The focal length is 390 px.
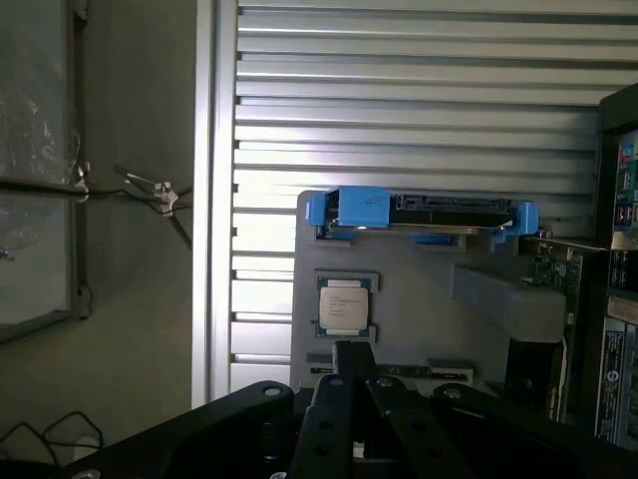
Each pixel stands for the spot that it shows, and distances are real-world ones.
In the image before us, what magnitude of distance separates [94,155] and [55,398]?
780mm

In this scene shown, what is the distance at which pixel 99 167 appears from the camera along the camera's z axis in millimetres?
1164

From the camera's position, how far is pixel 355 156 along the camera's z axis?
1.176 feet

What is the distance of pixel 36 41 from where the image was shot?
1030 mm

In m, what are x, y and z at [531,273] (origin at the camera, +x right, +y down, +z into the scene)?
(0.179, 0.025, 0.327)

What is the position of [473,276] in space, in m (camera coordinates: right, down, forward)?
(0.121, 0.026, 0.306)

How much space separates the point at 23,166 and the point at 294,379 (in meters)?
1.006

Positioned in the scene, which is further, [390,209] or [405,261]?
[405,261]

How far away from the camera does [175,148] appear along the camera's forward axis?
1.154 metres

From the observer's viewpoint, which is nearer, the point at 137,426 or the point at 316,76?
the point at 316,76

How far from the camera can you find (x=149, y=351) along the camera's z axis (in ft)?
3.963

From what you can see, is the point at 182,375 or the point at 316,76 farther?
the point at 182,375

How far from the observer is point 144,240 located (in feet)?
3.896

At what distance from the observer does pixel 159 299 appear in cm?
119.6

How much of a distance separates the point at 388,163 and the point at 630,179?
198 mm

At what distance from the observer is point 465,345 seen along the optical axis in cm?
35.5

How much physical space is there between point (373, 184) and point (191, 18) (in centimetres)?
107.8

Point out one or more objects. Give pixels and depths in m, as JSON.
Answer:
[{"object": "grey holder", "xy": [419, 290], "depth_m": 0.354}, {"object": "cpu", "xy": [343, 306], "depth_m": 0.344}]
